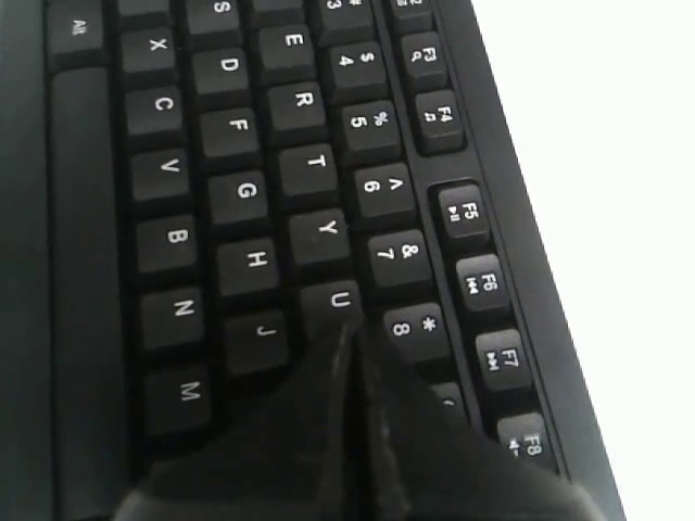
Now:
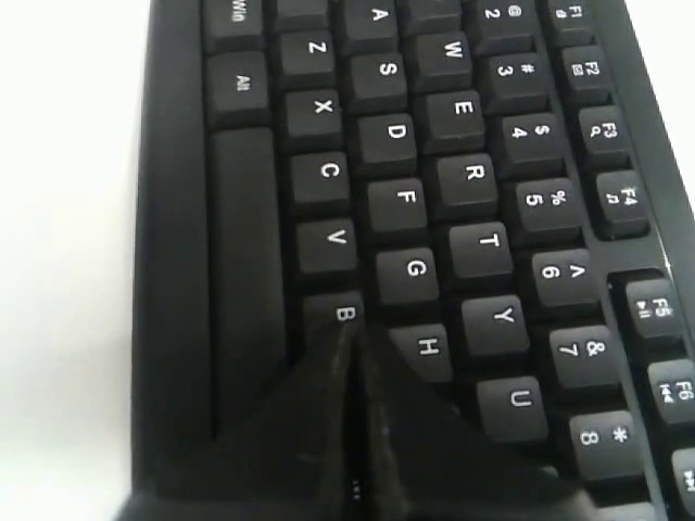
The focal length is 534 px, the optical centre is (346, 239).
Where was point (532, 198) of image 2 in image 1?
[357, 120]
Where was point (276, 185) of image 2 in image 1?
[112, 120]
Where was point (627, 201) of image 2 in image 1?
[443, 118]
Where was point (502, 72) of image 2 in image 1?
[331, 5]
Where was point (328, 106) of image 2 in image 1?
[163, 44]
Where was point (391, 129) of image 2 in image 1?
[225, 63]
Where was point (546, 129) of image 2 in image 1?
[371, 57]
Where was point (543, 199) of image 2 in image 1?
[367, 120]
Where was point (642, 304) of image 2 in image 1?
[453, 209]
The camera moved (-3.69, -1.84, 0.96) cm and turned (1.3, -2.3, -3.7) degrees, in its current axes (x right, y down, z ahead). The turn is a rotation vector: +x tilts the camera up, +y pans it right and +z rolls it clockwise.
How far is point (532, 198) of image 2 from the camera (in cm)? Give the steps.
Same point in image 1: (357, 120)
Lens distortion: small
Without the rotation = (357, 120) rotated by (-1.3, 2.3, 3.7) degrees = (386, 134)
Shift in x = 386 - 532 = -146 px
Pixels from centre = 386 - 346 = 40 px
Depth = (focal length * move right - pixels from centre * move ahead) / shift = (534 * (-3.69) - 40 * 0.96) / (-146) = (-1970.46 - 38.4) / (-146) = -2008.86 / (-146) = 13.8 cm
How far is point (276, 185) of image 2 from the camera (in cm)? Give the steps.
Same point in image 1: (112, 120)
Lens distortion: small
Without the rotation = (112, 120) rotated by (-1.3, 2.3, 3.7) degrees = (146, 121)
Shift in x = 146 - 276 = -130 px
Pixels from centre = 146 - 346 = -200 px
Depth = (focal length * move right - pixels from centre * move ahead) / shift = (534 * (-3.69) - (-200) * 0.96) / (-130) = (-1970.46 - (-192)) / (-130) = -1778.46 / (-130) = 13.7 cm
